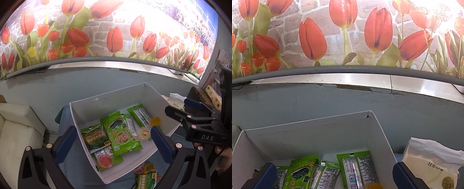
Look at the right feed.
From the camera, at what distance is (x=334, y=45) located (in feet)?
0.98

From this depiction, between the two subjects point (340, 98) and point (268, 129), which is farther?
point (340, 98)

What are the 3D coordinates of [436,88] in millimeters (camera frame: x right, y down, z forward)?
(256, -30, 351)

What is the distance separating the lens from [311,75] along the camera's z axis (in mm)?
421

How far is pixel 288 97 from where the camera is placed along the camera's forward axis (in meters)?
0.42

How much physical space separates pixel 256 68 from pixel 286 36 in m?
0.14

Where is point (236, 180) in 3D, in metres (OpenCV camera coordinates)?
(-0.204, 0.147, 0.159)

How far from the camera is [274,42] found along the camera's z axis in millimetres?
302

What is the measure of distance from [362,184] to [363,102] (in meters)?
0.21

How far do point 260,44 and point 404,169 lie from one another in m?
0.40

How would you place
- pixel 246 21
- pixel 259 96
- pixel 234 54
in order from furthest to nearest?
pixel 259 96 → pixel 234 54 → pixel 246 21

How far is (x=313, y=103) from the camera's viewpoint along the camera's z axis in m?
0.41

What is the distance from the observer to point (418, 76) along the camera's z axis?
0.982 feet

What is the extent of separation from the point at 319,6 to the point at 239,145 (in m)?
0.33

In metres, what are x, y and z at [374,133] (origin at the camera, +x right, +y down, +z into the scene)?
(0.054, 0.075, 0.267)

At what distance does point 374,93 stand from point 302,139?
20.7cm

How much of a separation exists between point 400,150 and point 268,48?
505 mm

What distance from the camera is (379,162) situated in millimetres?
244

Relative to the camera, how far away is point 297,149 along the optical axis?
28.9 cm

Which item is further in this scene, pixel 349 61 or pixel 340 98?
pixel 340 98

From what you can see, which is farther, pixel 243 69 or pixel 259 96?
pixel 259 96

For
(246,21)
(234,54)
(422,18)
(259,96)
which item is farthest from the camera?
(259,96)

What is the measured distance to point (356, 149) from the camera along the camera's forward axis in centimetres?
32.3
